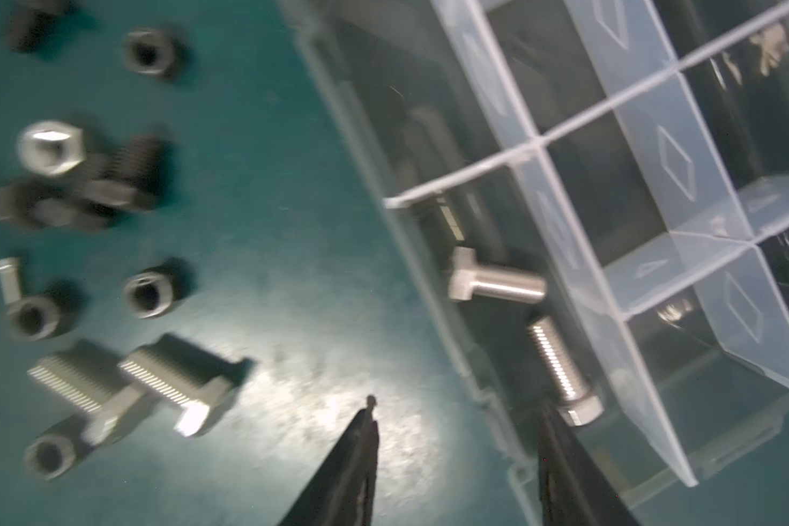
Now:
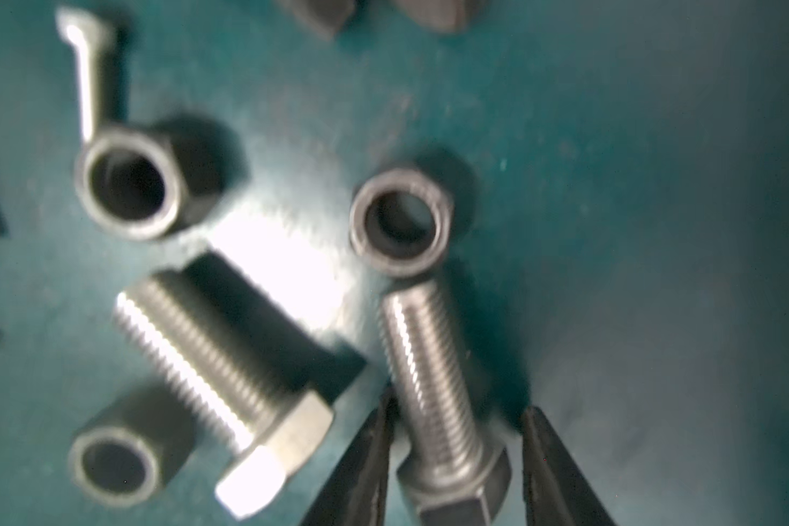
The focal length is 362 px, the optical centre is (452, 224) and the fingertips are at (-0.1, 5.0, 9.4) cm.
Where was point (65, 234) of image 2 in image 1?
[13, 353]
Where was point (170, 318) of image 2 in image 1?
[57, 369]
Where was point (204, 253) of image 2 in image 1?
[78, 340]
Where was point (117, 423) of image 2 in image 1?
[47, 433]
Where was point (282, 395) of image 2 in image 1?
[118, 390]
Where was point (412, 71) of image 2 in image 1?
[147, 230]
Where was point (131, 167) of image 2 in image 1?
[34, 311]
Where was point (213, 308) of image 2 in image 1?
[83, 362]
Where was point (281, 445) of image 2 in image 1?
[114, 408]
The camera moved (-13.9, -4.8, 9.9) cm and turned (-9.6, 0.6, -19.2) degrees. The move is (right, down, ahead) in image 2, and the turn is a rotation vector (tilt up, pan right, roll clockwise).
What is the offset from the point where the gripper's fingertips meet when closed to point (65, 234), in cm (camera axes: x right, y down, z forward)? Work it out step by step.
Match in image 1: (13, 353)
Lens distortion: small, but non-square pixels can throw off triangulation
Depth by eye ~ 8.4 cm
Right of the camera = (x - centre x) * depth / focal length = (65 - 452) * 8.4 / 362 = -9.0 cm
Down from the camera = (y - centre y) * depth / focal length = (234 - 224) * 8.4 / 362 = 0.2 cm
From the fingertips = (right, down, depth) - fingertips = (-9.0, 0.2, 8.4) - (-0.1, 5.0, 9.4) = (-8.9, -4.8, -1.0) cm
Between the fingers? no
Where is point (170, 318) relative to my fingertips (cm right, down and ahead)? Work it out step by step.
Match in image 1: (57, 369)
Lens distortion: small, but non-square pixels can throw off triangulation
Depth by eye ~ 7.5 cm
Right of the camera ~ -5.9 cm
Down from the camera ~ 1.8 cm
From the fingertips = (right, down, depth) - fingertips = (-5.9, 1.8, 7.5) - (-0.1, 5.0, 9.4) = (-5.8, -3.2, -1.9) cm
Between the fingers? no
